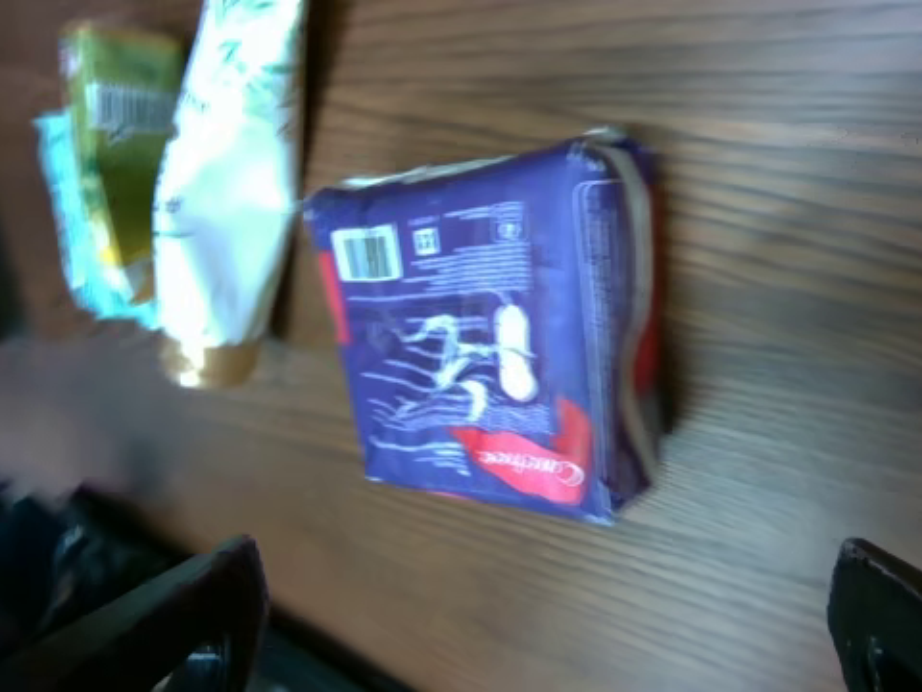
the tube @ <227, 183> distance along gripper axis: 21 cm.
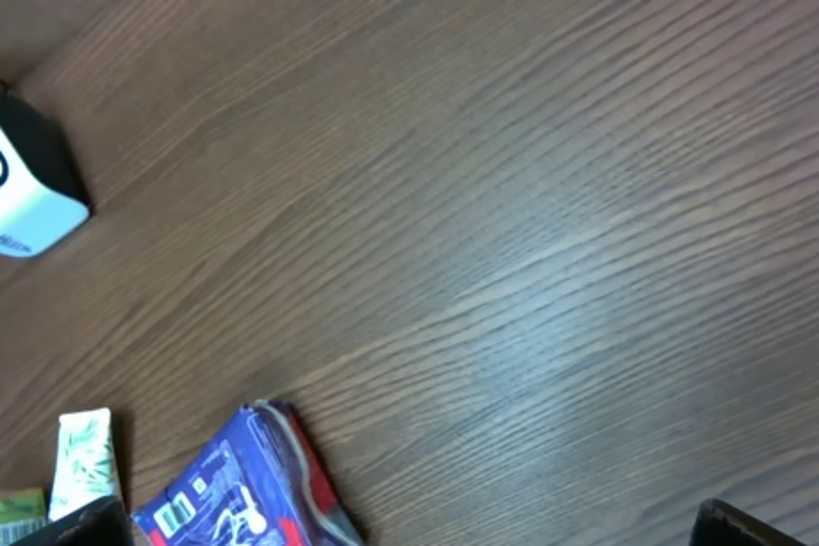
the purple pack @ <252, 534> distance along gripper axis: 20 cm.
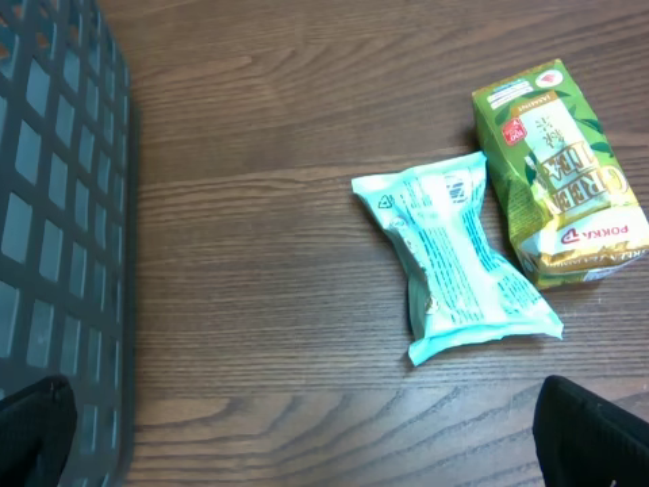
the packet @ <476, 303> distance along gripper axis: 13 cm.
